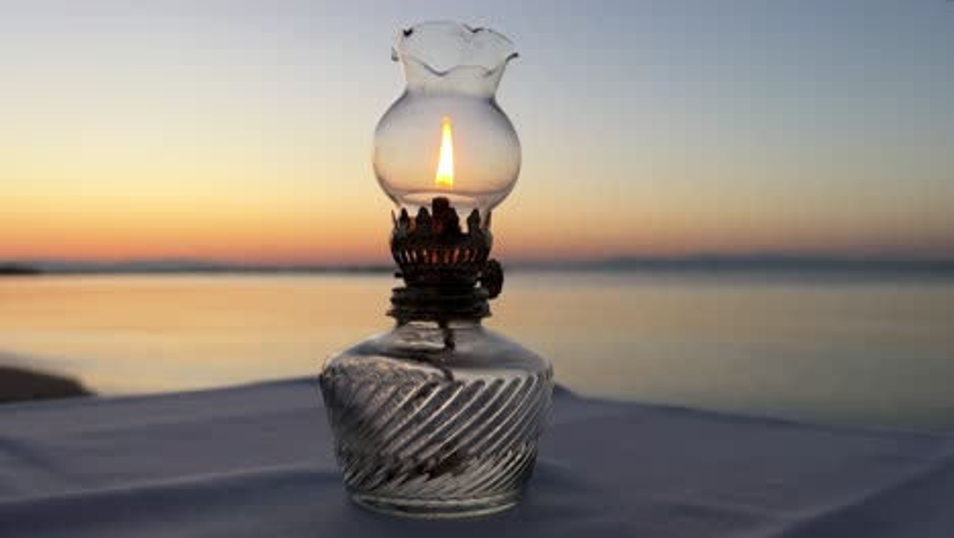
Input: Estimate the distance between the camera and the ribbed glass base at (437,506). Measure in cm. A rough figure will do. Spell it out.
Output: Fifty-one centimetres
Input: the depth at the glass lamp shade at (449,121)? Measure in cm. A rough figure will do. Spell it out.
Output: Fifty-seven centimetres
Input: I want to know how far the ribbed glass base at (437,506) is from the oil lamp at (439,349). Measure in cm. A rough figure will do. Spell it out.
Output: Six centimetres
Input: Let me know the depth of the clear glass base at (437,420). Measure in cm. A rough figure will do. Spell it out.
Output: Fifty-two centimetres
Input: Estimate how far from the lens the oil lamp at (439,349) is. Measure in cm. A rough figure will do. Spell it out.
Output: Fifty-three centimetres
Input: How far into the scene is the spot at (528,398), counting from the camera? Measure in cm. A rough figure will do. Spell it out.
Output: Fifty-three centimetres
